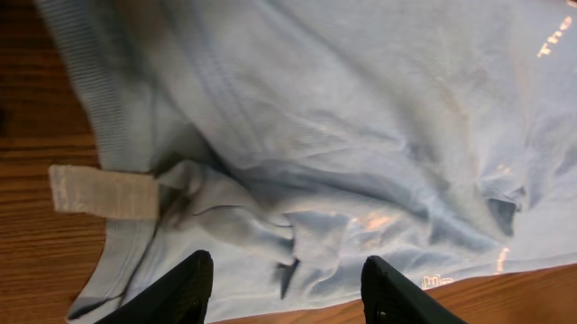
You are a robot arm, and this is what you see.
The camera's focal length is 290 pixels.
In the wrist camera view, aligning the jaws with the grey garment at (x=380, y=112) takes a move of 5.1 centimetres right and 2.6 centimetres up.
Along where the gripper points, the separation between its tips and the grey garment at (x=380, y=112) is 8.9 centimetres.
